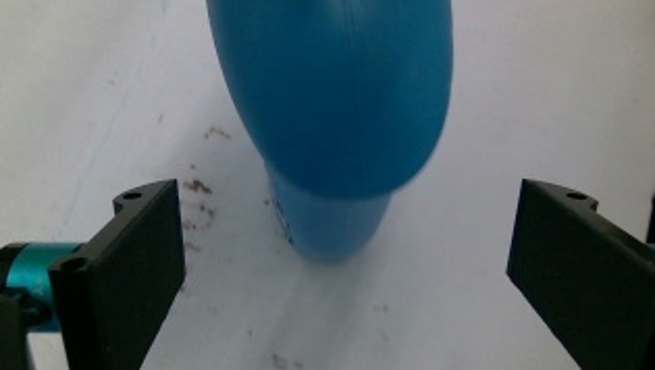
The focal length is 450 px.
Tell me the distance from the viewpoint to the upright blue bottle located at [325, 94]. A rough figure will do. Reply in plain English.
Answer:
From the viewpoint of this photo, the upright blue bottle located at [325, 94] is 9 cm away.
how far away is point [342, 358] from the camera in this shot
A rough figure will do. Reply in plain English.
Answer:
The picture puts point [342, 358] at a depth of 23 cm.
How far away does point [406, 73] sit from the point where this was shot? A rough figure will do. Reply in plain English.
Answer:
In this image, the depth of point [406, 73] is roughly 9 cm.
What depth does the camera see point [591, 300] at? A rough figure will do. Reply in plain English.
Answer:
The z-distance from the camera to point [591, 300] is 8 cm.
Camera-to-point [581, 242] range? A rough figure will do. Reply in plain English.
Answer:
The range from the camera to point [581, 242] is 9 cm.
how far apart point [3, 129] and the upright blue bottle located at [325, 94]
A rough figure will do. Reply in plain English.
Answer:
Straight-line distance, point [3, 129] to the upright blue bottle located at [325, 94]: 25 cm.
